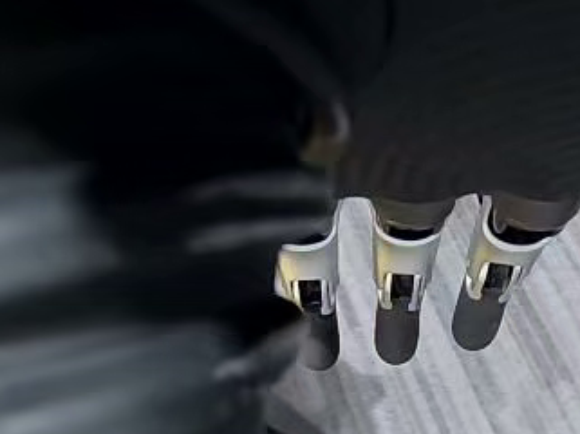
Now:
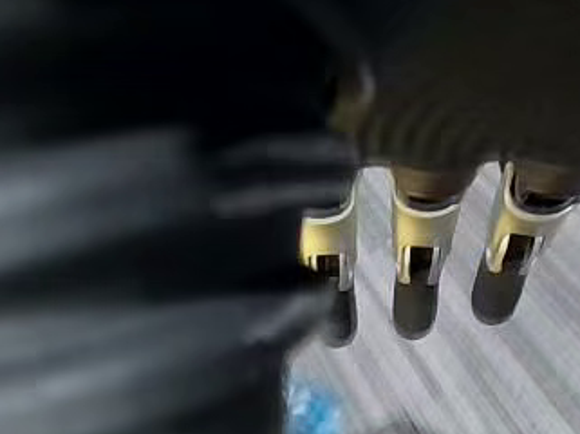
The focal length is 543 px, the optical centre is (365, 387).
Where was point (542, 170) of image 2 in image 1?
on the gripper
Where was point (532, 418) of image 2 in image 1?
[433, 358]
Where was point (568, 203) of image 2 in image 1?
on the gripper
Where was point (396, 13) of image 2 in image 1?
on the gripper
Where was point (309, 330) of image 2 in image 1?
on the gripper
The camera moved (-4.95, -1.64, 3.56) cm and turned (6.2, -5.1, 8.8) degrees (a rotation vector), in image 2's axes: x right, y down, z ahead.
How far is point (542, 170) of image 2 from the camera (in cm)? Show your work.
Same point in image 1: it moves with the camera, so can't triangulate
Depth ≈ 9.1 cm
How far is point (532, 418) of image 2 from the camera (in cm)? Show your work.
Same point in image 1: (433, 358)
Lens distortion: small
Corrected for the turn = (433, 358) rotated by (-6.2, 5.1, -8.8) degrees = (482, 403)
Disparity in x = 482 − 532 = -50 px
Pixels from centre = 482 − 365 = 117 px
Depth = (focal length × move right − pixels from centre × move ahead) ÷ disparity = (543 × (-4.95) − 117 × 3.56) ÷ (-50) = (-2687.85 − 416.52) ÷ (-50) = -3104.37 ÷ (-50) = 62.1 cm
